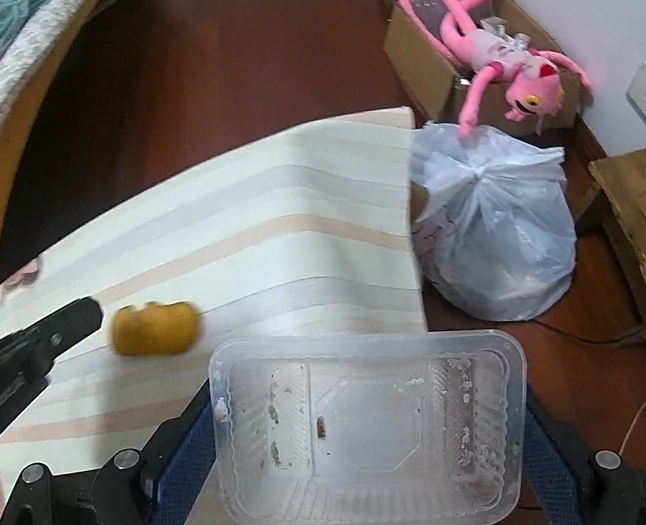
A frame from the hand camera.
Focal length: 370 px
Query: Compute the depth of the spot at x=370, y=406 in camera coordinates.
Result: Approx. 90 mm
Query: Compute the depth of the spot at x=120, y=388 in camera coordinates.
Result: Approx. 204 mm
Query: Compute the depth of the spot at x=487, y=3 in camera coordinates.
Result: Approx. 584 mm
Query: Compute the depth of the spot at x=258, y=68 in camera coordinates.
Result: Approx. 947 mm
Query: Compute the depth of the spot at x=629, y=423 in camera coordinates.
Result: Approx. 430 mm
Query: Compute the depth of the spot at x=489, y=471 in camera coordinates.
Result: Approx. 80 mm
